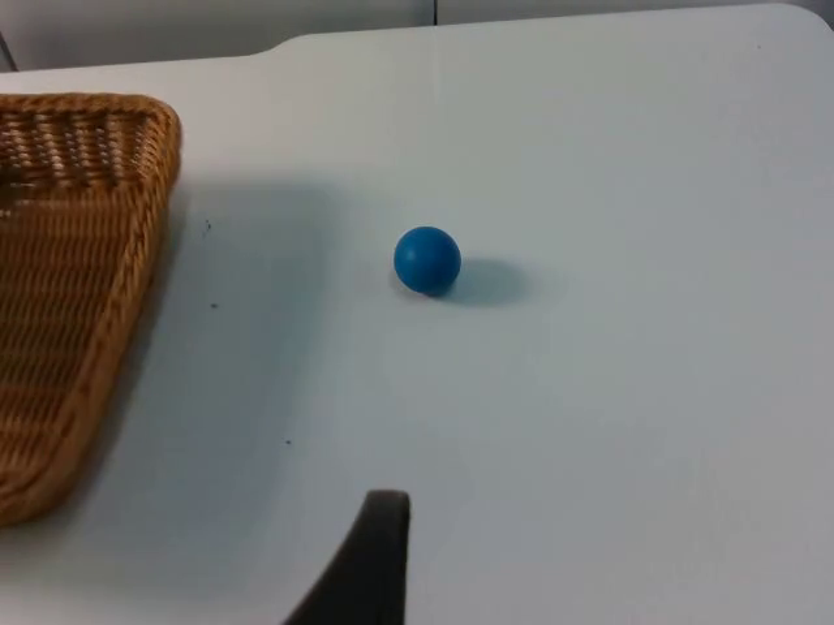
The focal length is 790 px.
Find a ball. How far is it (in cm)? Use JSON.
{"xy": [429, 258], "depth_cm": 49.6}
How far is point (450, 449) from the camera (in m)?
0.448
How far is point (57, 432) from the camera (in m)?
0.415
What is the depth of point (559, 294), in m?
0.522
